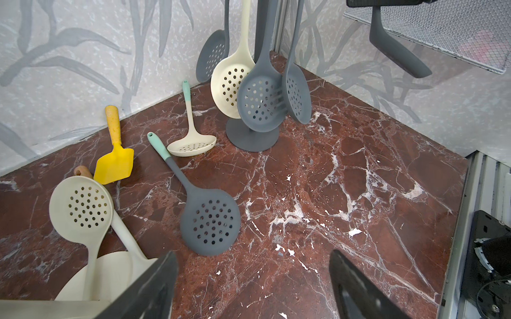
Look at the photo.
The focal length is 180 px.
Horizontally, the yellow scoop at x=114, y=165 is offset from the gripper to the left.
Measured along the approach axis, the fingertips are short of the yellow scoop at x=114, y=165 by 10 inches.
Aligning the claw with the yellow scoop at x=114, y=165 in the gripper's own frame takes 11 inches left and 3 inches down.
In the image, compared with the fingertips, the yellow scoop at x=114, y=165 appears higher.
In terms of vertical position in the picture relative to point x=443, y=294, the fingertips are further up.
